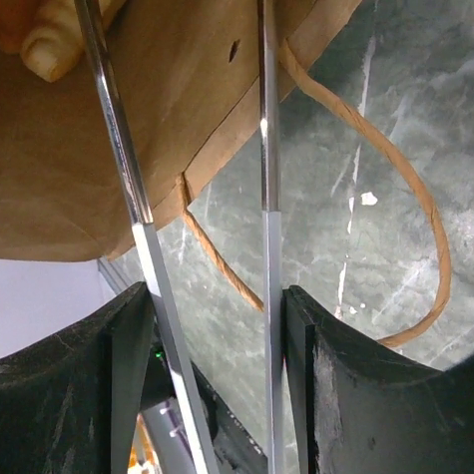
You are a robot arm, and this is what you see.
Operator: What side-to-side motion aligns the claw with the silver tweezers seen at x=115, y=130? Report lengths in cm.
Robot: Measured sideways from the fingers, the position of the silver tweezers seen at x=115, y=130 is 3.1cm to the left.
Operator: For this image, determine the depth of the silver tweezers seen at x=115, y=130. Report lengths in cm.
Robot: The distance from the camera to the silver tweezers seen at x=115, y=130 is 13.1cm.
